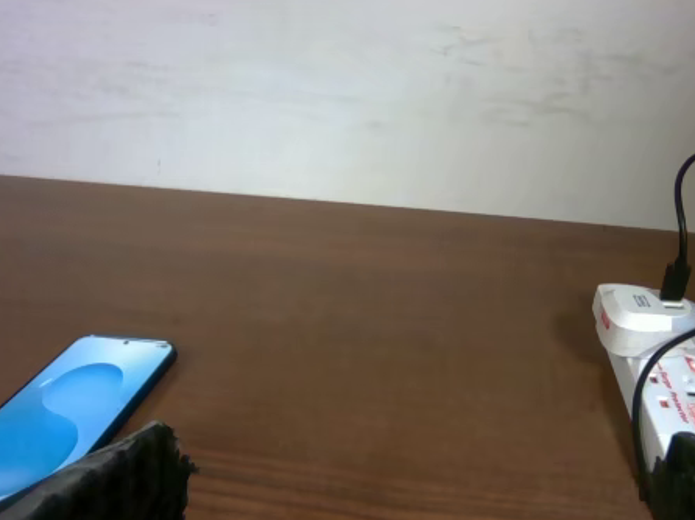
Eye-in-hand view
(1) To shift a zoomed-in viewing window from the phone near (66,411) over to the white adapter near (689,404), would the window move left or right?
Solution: Right.
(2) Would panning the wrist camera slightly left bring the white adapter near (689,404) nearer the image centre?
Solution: No.
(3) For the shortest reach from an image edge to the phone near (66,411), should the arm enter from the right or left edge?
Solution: Left.
